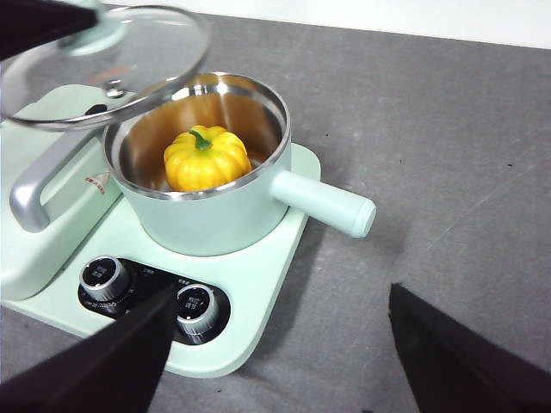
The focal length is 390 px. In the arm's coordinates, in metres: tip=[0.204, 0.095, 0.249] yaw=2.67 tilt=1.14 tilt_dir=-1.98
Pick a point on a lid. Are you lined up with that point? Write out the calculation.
Lid: pixel (144, 51)
Going straight down, the gripper lands: below the image
Gap right in the image ≈ -0.113 m
Gap up in the image ≈ 0.232 m
Image right, in the arm's axes = (cos(yaw), sin(yaw)) = (cos(2.67), sin(2.67)) = (-0.891, 0.454)
Image up, in the arm's axes = (-sin(yaw), cos(yaw)) = (-0.454, -0.891)
Move = gap right × image right + gap up × image up = -0.113 × (-0.891, 0.454) + 0.232 × (-0.454, -0.891) = (-0.005, -0.258) m
Target = tip + move = (0.204, 0.095) + (-0.005, -0.258) = (0.199, -0.163) m
Distance to move = √((-0.005)² + (-0.258)²) = 0.258 m
Lined up (within 0.02 m)? 0.258 ≥ 0.02, so no
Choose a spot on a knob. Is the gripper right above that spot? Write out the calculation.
Knob: pixel (104, 277)
Going straight down, the gripper lands: below the image
Gap right in the image ≈ -0.160 m
Gap up in the image ≈ 0.109 m
Image right, in the arm's axes = (cos(yaw), sin(yaw)) = (cos(2.67), sin(2.67)) = (-0.891, 0.454)
Image up, in the arm's axes = (-sin(yaw), cos(yaw)) = (-0.454, -0.891)
Move = gap right × image right + gap up × image up = -0.160 × (-0.891, 0.454) + 0.109 × (-0.454, -0.891) = (0.093, -0.170) m
Target = tip + move = (0.204, 0.095) + (0.093, -0.170) = (0.297, -0.075) m
Distance to move = √(0.093² + (-0.170)²) = 0.194 m
Lined up (within 0.02 m)? 0.194 ≥ 0.02, so no
